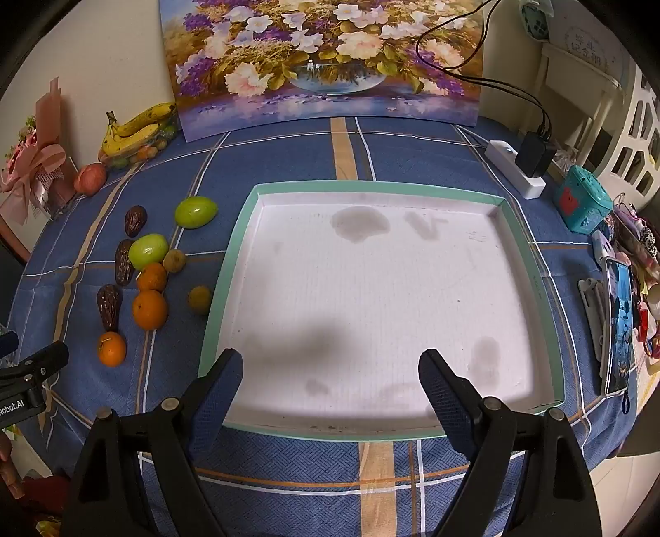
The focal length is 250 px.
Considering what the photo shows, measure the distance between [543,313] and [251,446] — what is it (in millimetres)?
277

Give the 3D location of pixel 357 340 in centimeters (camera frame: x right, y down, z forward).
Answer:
(2.3, 4.4, 19.5)

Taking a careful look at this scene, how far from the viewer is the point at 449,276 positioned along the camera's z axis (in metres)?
0.219

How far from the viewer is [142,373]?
0.603 feet

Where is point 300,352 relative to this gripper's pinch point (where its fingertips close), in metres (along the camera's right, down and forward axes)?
(-0.024, 0.017, 0.063)

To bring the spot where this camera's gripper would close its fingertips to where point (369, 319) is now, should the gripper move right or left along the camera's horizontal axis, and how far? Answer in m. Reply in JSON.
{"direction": "right", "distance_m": 0.032}

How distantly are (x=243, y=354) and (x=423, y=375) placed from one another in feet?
0.475

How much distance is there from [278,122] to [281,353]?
16.08 inches

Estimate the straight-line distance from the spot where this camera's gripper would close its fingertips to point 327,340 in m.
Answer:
0.067

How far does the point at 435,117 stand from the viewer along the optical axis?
0.375m

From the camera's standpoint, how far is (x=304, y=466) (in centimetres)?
14.8

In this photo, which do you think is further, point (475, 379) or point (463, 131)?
point (463, 131)

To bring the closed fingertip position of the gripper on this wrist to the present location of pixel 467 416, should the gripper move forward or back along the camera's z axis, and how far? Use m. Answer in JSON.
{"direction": "back", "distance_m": 0.066}

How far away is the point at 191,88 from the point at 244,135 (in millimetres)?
159

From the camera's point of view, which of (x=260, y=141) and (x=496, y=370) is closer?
(x=496, y=370)

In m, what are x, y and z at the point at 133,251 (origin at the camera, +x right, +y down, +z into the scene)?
(-0.216, -0.036, 0.217)

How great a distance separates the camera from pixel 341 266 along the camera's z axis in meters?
0.228

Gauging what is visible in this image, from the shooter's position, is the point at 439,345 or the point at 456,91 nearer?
the point at 439,345

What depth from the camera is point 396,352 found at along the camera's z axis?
188 mm

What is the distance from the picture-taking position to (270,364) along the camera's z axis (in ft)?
0.617

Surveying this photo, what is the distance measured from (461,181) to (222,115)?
423 millimetres

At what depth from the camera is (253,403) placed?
0.173 meters

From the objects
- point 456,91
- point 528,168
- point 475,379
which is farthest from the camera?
point 456,91

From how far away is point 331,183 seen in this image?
248 mm

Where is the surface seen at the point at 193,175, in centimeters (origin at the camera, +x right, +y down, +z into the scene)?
(-20.7, -16.5, 32.2)

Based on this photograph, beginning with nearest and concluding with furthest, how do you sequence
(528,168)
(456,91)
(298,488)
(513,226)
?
(298,488), (513,226), (528,168), (456,91)

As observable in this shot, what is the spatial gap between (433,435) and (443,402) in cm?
7.9
